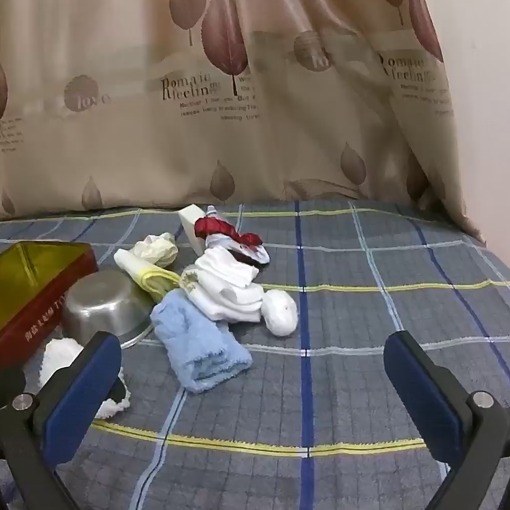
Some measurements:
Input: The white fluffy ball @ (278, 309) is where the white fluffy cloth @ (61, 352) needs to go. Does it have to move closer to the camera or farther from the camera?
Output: Farther.
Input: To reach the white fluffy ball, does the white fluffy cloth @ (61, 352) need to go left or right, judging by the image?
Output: Right.
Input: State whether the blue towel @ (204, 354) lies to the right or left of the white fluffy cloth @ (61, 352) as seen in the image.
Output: Right.
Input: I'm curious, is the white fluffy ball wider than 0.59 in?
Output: Yes.
